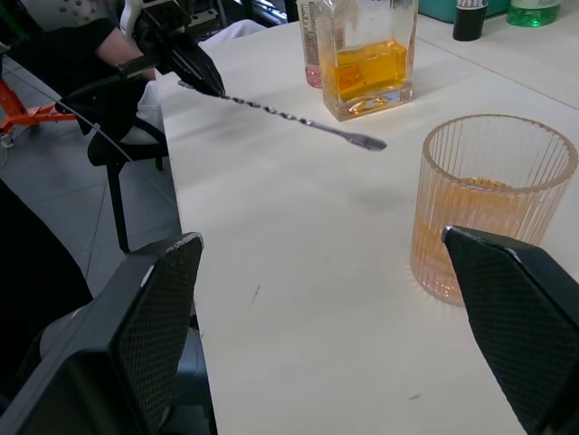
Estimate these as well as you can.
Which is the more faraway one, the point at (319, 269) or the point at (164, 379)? The point at (319, 269)
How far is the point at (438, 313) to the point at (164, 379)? 18.9 cm
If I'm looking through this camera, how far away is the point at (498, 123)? 19.6 cm
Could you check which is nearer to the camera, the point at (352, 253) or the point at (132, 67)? The point at (352, 253)
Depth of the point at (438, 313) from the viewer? 21.7 cm
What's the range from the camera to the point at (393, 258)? 25.2 cm
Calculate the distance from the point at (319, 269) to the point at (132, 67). 26.5 cm
